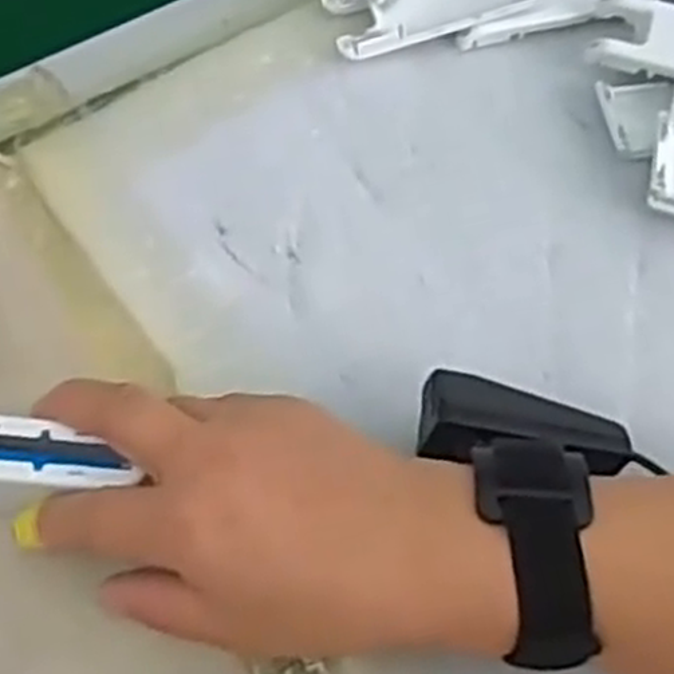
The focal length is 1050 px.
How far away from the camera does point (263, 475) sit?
325 millimetres

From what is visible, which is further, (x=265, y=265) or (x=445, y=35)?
(x=445, y=35)

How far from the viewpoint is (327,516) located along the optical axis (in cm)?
32.4

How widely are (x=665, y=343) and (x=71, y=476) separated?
9.37 inches

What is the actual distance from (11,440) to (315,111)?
0.680ft

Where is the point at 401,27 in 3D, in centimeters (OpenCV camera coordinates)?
(3.0, -14.6, 48.3)

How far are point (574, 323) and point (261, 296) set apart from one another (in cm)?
12.9

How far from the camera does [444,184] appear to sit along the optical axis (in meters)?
0.469

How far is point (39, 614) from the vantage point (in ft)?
1.229

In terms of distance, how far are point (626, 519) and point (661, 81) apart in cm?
21.6

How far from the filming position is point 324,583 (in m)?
0.324

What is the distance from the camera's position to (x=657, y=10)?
47.4 centimetres

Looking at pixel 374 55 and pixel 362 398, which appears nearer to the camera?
pixel 362 398

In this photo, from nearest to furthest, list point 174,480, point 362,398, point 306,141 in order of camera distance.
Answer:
point 174,480
point 362,398
point 306,141

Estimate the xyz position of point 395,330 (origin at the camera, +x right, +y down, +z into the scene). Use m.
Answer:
(0.024, -0.004, 0.435)

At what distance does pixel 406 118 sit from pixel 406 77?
2.4 cm

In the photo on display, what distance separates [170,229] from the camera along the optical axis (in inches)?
17.63

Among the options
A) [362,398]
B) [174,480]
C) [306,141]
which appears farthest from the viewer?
[306,141]

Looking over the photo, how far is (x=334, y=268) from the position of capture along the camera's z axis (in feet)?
1.469

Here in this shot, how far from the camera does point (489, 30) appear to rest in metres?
0.497

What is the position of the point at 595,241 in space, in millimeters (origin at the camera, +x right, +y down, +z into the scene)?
(111, -42, 455)

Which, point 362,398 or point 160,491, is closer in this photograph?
point 160,491

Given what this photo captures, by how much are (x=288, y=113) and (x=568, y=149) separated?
130mm
